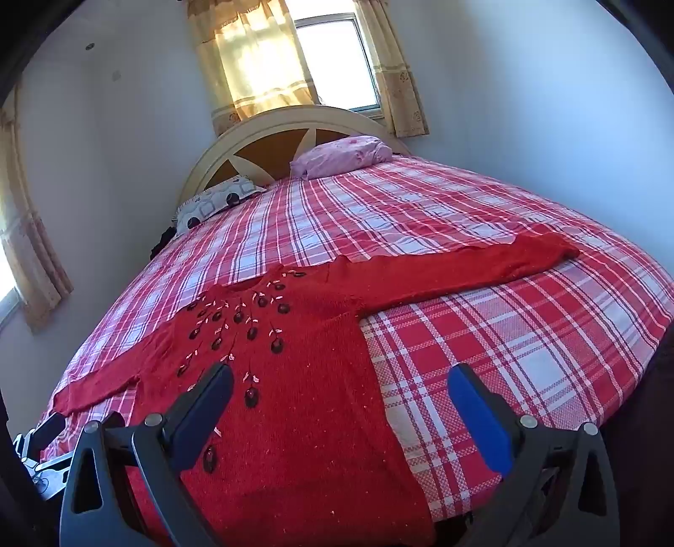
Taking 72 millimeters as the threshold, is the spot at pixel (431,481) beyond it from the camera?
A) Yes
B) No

A

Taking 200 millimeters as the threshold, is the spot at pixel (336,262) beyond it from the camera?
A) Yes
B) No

A

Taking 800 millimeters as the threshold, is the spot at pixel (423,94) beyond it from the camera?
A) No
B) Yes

B

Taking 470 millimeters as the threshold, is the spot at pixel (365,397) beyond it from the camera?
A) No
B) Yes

A

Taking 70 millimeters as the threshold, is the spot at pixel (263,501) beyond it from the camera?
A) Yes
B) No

A

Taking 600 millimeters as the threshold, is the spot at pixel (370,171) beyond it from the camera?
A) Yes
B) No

A

